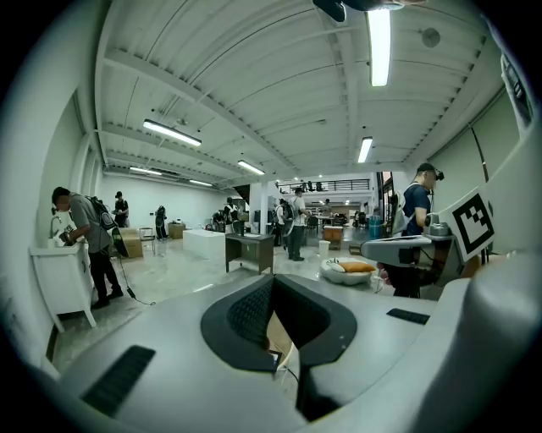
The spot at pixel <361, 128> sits 2.10 m from the camera.
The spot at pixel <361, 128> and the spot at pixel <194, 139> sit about 3.50 m from each other.
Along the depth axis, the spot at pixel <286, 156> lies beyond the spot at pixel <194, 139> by 1.56 m.
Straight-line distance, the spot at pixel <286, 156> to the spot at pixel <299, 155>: 0.39 m.
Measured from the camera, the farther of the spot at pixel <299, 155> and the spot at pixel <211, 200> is the spot at pixel <211, 200>.
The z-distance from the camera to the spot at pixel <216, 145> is 3.00 m.
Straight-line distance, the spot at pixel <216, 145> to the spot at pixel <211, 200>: 3.47 m.
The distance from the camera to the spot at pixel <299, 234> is 3.25 m.
